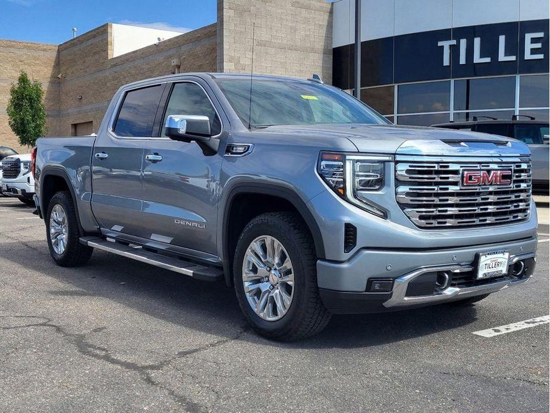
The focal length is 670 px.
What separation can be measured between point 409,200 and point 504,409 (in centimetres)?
138

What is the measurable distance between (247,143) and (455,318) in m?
2.19

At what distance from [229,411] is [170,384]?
523 millimetres

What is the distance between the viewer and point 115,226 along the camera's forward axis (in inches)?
258

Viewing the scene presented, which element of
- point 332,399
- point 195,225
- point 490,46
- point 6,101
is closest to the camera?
point 332,399

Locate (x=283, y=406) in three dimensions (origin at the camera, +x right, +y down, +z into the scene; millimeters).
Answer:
(47, 1047, 3492)

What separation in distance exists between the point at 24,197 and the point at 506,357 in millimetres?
13790

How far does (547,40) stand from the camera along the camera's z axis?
844 inches

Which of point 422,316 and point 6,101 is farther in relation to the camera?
point 6,101

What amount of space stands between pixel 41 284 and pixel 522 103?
1879cm

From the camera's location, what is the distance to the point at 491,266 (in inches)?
178

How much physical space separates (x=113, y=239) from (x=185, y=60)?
23036 mm

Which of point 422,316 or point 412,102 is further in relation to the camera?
point 412,102

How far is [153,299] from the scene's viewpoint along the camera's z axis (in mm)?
6000

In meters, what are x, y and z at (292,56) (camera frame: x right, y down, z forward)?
(0.67, -5.87, 26.03)

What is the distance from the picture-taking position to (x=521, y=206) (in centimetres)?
487

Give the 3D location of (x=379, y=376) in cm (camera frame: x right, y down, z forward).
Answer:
(62, 101, 396)

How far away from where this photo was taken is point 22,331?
4.91 meters

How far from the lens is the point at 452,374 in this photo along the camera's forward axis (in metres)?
4.02

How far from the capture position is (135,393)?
12.0 ft

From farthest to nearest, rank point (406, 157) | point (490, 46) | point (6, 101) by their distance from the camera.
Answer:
point (6, 101), point (490, 46), point (406, 157)

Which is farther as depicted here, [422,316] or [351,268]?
[422,316]

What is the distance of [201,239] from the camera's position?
5.34 meters
